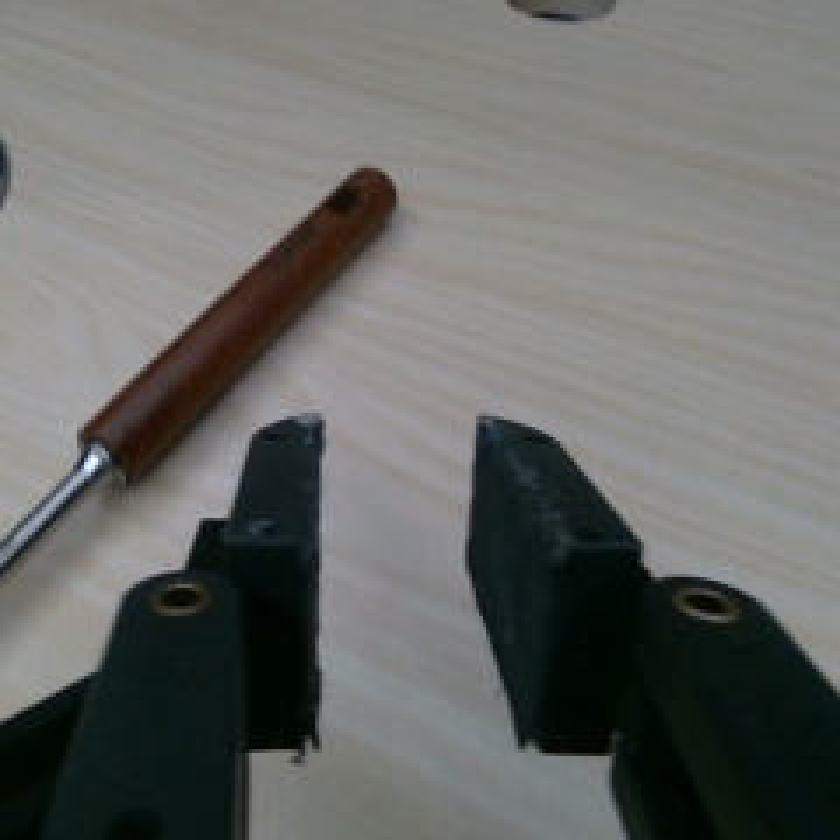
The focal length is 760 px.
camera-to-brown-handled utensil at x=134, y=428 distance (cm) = 17.6
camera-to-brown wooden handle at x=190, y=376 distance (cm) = 18.7
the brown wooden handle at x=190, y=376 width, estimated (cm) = 1.5
